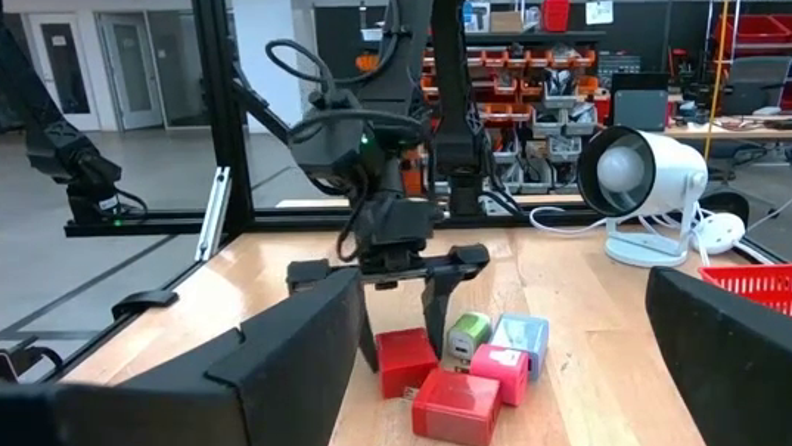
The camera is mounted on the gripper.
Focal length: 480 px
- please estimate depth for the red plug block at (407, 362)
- 37.1 cm
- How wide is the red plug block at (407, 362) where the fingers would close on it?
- 4.4 cm
